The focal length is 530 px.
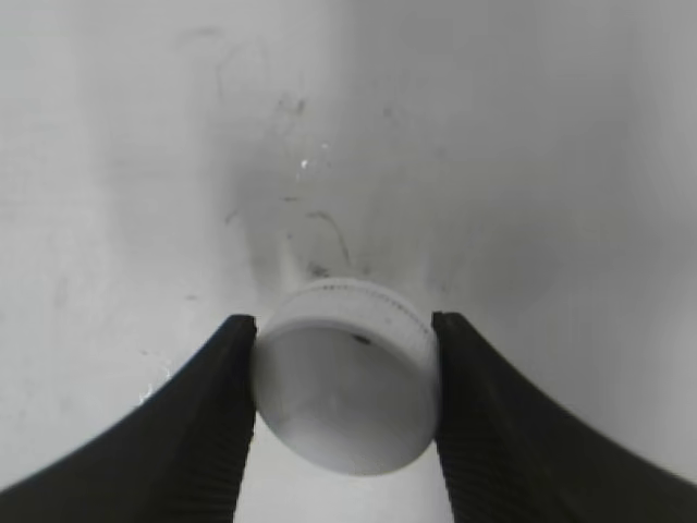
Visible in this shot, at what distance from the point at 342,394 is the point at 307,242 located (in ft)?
0.140

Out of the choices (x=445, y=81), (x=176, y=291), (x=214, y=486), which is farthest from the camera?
(x=176, y=291)

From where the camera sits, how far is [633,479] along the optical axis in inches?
2.47

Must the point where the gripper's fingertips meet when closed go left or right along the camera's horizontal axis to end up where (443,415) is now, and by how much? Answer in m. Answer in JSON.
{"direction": "right", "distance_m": 0.020}

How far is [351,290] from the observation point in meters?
0.103

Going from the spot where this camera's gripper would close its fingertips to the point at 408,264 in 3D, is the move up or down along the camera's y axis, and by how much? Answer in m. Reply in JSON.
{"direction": "up", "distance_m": 0.020}

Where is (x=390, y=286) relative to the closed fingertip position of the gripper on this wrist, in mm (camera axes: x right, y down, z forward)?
(11, -15, 10)

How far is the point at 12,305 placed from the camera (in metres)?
0.142

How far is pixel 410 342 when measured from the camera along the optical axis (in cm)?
9.7

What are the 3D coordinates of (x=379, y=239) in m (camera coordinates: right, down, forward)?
(0.007, -0.001, 0.128)

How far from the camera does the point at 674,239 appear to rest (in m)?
0.122

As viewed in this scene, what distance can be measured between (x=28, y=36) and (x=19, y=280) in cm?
6.1

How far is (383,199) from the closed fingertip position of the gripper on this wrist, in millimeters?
37

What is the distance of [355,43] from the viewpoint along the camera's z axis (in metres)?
0.116

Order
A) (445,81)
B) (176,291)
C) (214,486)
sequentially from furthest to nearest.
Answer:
(176,291) → (445,81) → (214,486)

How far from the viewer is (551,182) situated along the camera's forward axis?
0.397 ft

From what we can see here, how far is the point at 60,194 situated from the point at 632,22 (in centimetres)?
13.5

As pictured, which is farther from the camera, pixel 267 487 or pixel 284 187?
pixel 267 487

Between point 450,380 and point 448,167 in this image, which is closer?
point 450,380

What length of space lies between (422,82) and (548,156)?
0.033 meters

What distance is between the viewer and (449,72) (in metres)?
0.116

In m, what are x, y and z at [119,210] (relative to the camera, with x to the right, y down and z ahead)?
(-0.057, -0.008, 0.132)

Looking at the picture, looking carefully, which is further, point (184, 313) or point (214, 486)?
point (184, 313)

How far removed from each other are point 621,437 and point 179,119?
0.135 metres

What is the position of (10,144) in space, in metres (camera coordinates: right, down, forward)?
(-0.082, -0.023, 0.130)

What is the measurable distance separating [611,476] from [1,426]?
16.1cm

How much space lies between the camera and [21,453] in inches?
6.15
